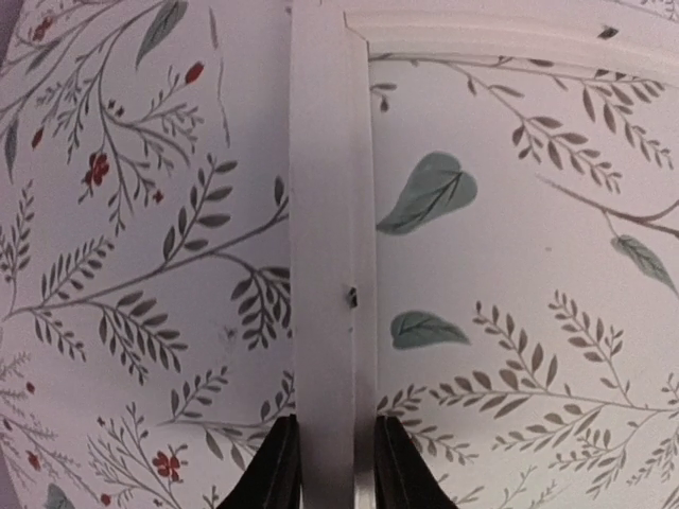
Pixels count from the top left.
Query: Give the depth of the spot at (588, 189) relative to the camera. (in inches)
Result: 4 in
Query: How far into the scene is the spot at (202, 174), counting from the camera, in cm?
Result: 11 cm
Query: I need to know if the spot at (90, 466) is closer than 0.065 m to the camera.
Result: No
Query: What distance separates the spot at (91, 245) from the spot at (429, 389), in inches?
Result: 5 in
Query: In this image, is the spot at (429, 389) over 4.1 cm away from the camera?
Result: Yes
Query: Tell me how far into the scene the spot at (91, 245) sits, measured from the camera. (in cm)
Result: 11 cm
